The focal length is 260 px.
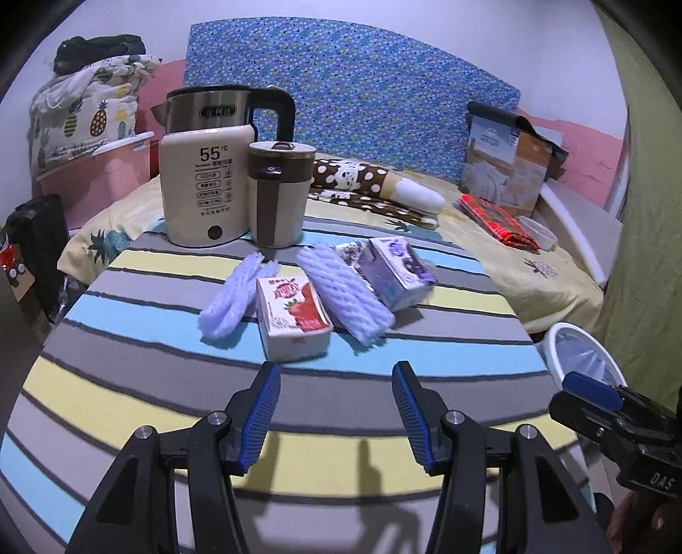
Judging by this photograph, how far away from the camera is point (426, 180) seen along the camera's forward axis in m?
1.27

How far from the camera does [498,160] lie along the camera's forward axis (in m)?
0.98

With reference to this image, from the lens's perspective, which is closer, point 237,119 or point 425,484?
point 425,484

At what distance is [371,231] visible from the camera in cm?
43.8

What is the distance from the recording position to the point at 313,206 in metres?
0.68

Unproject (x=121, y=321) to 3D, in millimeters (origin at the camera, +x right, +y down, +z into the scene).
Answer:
(-218, 23, 196)

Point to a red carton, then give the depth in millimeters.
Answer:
(294, 315), 209 millimeters

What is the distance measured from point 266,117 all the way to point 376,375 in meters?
1.39

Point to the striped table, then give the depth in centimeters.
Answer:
[127, 383], 15.3 centimeters

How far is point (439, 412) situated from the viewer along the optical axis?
0.260 ft

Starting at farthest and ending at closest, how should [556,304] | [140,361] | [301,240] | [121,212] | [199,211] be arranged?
[556,304] > [121,212] > [301,240] > [199,211] > [140,361]

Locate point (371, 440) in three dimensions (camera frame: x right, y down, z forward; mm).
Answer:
(24, 102, 168)

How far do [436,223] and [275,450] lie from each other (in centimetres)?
73.9

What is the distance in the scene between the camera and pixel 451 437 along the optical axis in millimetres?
69

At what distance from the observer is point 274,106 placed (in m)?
0.30

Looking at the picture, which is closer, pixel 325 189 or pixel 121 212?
pixel 121 212

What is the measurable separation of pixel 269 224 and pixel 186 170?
0.13m

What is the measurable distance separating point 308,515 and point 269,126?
58.12 inches

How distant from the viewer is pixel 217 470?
2.07 inches
